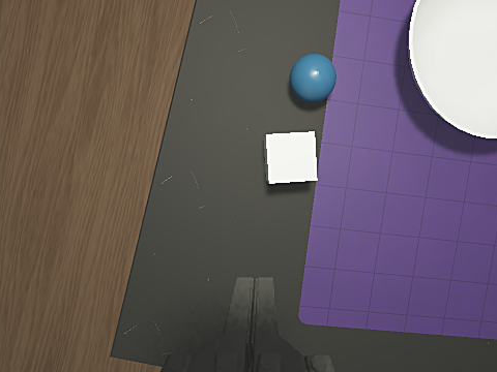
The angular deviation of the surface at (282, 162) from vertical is 90°.
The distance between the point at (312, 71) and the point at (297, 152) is 0.070 metres.
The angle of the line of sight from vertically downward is 5°.
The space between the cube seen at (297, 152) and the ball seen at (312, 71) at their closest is 0.029 metres.
